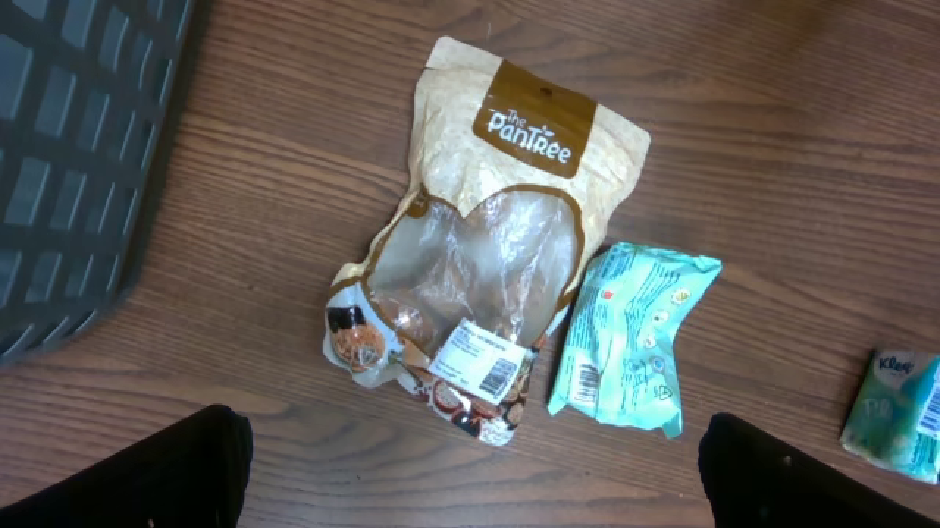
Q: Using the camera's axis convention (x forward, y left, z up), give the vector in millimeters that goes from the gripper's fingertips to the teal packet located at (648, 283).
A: [192, -107, 22]
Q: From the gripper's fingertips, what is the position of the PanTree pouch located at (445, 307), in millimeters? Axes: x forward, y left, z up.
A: [182, 14, 9]
